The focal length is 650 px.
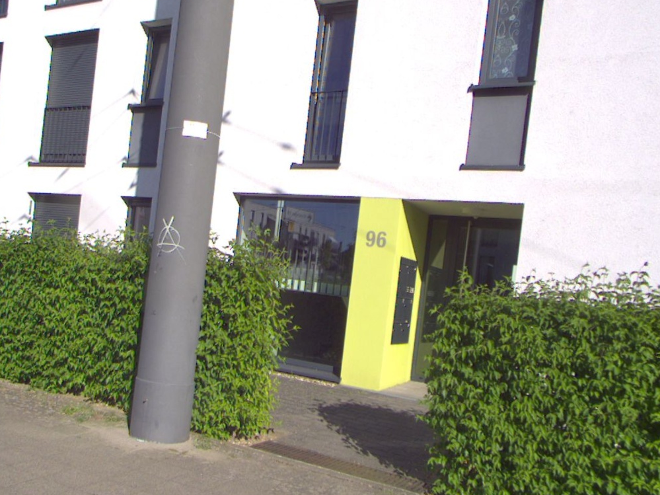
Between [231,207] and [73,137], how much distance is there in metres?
3.96

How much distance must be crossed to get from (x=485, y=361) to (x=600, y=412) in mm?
766

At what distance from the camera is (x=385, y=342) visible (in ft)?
28.4

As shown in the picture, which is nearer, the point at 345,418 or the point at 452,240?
the point at 345,418

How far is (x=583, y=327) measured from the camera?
437 cm

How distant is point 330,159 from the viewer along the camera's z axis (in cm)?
951

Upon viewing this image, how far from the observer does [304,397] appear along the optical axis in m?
7.62

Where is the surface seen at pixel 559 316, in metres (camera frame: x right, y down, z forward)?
(1.48, 0.44, 4.52)

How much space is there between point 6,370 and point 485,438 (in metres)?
5.03

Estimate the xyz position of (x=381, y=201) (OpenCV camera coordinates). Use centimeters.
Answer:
(65, -57, 885)

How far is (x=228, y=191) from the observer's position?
32.3ft

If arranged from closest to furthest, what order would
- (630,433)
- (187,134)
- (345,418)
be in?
(630,433) → (187,134) → (345,418)

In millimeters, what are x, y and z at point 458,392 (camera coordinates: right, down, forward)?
(906, 1006, 4786)

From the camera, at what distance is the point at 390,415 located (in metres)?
7.23

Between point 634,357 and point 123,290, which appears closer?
point 634,357

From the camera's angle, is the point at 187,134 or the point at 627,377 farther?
the point at 187,134

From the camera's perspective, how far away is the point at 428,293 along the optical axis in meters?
9.93

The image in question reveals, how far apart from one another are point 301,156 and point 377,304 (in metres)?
2.39

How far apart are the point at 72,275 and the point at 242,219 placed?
156 inches

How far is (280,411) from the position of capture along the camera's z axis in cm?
659

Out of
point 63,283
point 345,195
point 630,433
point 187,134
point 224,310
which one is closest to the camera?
point 630,433

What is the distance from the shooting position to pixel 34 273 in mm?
6540

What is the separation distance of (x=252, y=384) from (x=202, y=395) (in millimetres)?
455
